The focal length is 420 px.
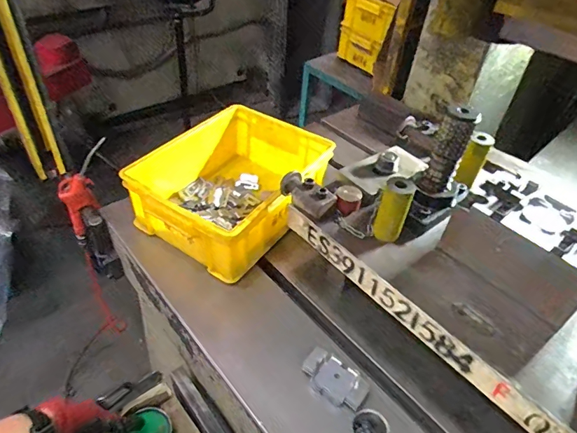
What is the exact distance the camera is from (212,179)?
0.942m

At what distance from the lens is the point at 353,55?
1673 millimetres

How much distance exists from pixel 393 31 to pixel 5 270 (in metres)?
1.782

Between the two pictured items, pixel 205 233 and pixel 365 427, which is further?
pixel 205 233

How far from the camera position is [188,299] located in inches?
30.22

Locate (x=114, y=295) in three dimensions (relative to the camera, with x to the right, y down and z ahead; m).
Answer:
(-0.754, 0.341, 1.780)

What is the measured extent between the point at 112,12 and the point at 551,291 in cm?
216.9

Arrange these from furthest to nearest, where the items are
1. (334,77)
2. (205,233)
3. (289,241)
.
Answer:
1. (334,77)
2. (289,241)
3. (205,233)

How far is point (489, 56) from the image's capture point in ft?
3.190

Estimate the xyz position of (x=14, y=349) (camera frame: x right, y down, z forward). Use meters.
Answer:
(-1.140, 0.552, 1.688)

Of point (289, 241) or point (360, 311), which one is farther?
point (289, 241)

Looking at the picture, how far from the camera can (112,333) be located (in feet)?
5.638

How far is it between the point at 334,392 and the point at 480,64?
0.791m

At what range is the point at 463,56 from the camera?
3.230ft

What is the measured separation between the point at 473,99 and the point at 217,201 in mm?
680

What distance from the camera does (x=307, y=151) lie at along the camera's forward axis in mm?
887

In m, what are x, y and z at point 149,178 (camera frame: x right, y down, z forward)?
(-0.254, -0.069, 0.754)

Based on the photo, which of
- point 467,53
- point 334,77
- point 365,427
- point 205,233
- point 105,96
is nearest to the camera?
point 365,427

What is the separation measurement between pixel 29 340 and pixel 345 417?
1.650 meters

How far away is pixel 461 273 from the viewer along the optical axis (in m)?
0.597

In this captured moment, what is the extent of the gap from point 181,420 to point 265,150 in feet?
1.825

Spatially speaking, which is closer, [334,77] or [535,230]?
[535,230]

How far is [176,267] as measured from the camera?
0.795 meters
